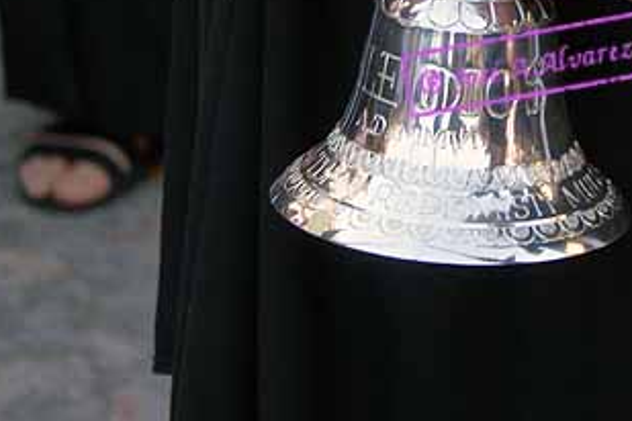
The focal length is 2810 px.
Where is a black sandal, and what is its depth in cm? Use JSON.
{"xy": [95, 154], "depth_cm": 232.6}
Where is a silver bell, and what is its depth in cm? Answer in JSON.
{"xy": [455, 68], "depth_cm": 107.3}
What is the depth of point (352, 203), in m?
1.068
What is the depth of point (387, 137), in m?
1.084
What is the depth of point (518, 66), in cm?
108.0
